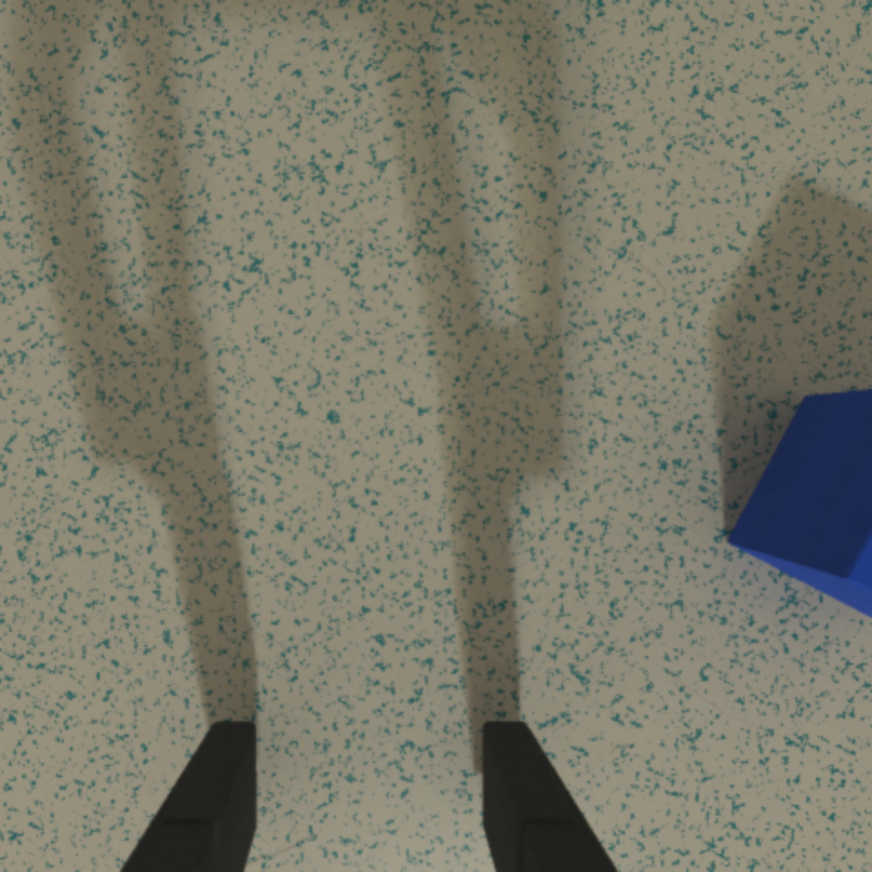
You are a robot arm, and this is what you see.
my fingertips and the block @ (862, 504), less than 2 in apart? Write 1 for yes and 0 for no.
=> 0
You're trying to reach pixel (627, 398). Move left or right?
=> Relative to the end effector, pixel (627, 398) falls on the right.
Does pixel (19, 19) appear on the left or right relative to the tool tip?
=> In the photo, pixel (19, 19) is found to the left of the gripper.
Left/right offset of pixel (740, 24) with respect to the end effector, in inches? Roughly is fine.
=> The off-center distance of pixel (740, 24) from the gripper centerline is 3 in to the right.
